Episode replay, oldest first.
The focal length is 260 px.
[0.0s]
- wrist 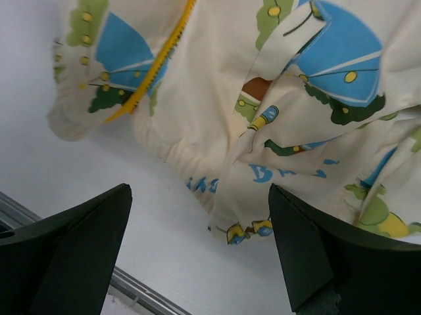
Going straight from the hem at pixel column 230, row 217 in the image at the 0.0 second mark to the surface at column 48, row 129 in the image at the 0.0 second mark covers 23.6 centimetres.
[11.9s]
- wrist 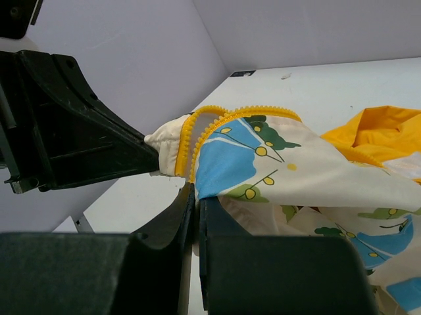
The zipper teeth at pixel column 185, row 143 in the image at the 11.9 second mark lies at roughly 17.4 centimetres from the camera.
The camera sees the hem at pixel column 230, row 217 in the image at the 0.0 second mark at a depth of 19.9 centimetres.
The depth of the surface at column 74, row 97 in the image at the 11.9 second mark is 18.8 centimetres.
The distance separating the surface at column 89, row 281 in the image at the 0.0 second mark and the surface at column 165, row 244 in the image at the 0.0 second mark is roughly 18.4 centimetres.
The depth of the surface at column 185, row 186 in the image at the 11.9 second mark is 13.9 centimetres.
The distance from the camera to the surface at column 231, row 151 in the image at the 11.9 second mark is 12.9 centimetres.
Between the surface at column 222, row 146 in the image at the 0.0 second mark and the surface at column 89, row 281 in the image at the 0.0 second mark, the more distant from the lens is the surface at column 222, row 146 in the image at the 0.0 second mark.
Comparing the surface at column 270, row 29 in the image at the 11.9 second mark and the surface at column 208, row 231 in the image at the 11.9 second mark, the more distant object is the surface at column 270, row 29 in the image at the 11.9 second mark.
